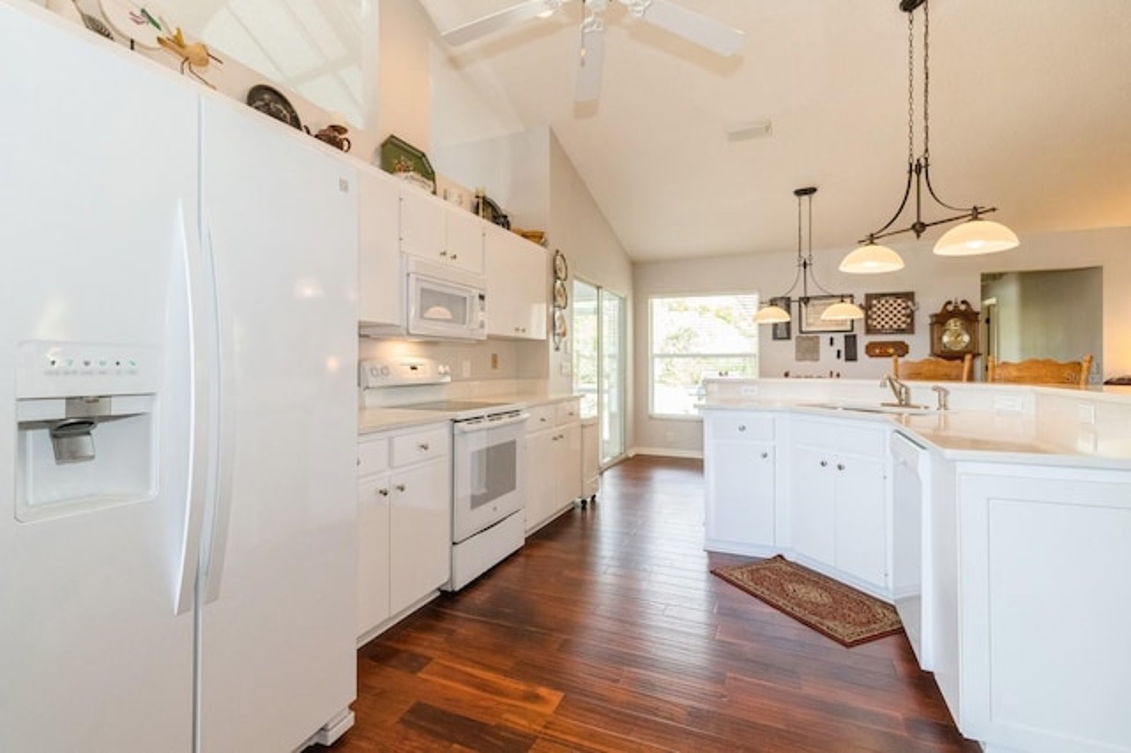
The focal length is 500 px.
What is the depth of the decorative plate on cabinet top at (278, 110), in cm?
232.8
